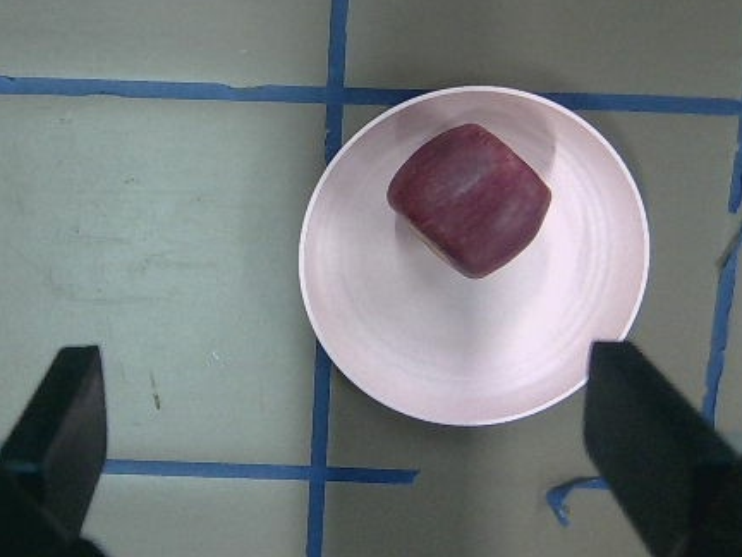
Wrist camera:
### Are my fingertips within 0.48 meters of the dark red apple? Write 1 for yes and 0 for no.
1

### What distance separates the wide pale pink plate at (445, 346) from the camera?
The wide pale pink plate sits about 0.489 meters away.

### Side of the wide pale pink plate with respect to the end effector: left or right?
Right, judging by the image.

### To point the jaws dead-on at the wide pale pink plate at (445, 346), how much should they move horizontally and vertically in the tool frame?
In gripper coordinates, pointing the fingers straight at the wide pale pink plate at (445, 346) calls for a shift of 0.079 meters to the right and 0.134 meters down.

